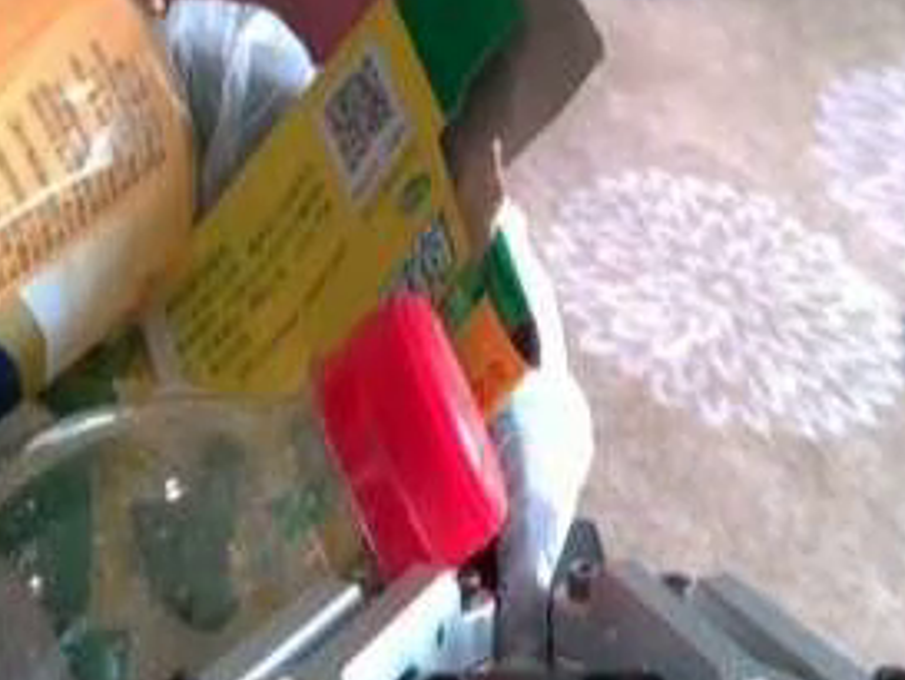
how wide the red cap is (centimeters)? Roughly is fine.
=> I'd put it at 2 cm.
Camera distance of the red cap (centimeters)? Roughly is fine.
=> That's 16 cm.
